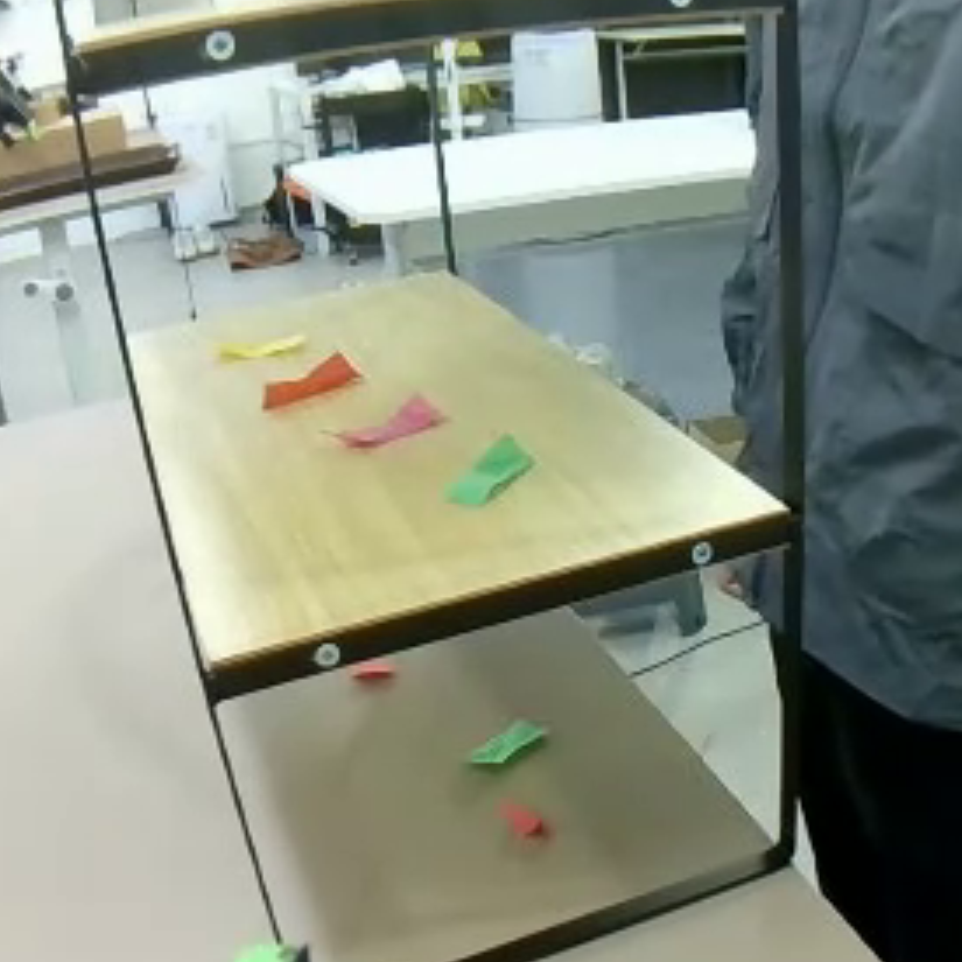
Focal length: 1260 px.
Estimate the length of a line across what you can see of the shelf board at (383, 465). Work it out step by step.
Physical size ≈ 20.0 cm
Endpoints: (165, 521), (633, 401)
Size in pixels = √((633 - 165)² + (521 - 401)²) = 483 px
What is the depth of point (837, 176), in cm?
59.7
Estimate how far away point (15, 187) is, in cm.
217.5
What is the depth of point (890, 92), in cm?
53.2
